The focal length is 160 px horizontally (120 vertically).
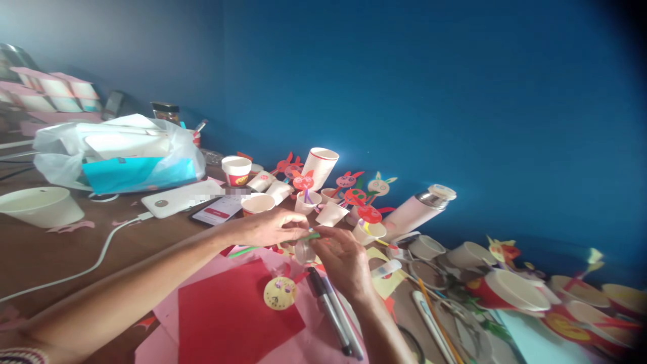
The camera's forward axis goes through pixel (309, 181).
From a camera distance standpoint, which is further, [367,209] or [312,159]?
[312,159]

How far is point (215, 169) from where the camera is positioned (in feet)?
1.804

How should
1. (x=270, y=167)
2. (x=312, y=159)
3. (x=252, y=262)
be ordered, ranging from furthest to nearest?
(x=270, y=167) > (x=312, y=159) > (x=252, y=262)

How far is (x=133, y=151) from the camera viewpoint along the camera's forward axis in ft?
1.352

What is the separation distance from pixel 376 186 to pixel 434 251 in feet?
0.809

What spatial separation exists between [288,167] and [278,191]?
0.105 m

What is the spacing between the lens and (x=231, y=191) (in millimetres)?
469

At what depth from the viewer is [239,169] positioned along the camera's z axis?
44.5cm

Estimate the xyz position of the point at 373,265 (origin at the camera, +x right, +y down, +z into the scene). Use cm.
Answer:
(15.0, 26.1, 37.2)

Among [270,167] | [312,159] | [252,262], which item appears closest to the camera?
[252,262]

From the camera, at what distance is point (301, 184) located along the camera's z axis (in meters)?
0.419

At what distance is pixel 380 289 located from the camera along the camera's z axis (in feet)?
1.040

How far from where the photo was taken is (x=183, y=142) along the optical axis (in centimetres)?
38.3

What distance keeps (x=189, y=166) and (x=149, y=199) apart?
0.134 m

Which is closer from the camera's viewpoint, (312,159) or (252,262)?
(252,262)

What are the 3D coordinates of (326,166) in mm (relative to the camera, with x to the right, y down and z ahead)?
(42, -51, 398)

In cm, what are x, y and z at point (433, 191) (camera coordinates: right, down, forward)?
(24.5, 2.4, 31.4)

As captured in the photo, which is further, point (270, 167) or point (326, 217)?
point (270, 167)

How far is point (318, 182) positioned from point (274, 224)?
0.787ft

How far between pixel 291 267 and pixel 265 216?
19.6 cm

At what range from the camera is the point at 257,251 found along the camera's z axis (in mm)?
327

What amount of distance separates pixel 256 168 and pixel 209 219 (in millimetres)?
259

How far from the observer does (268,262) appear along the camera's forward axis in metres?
0.310
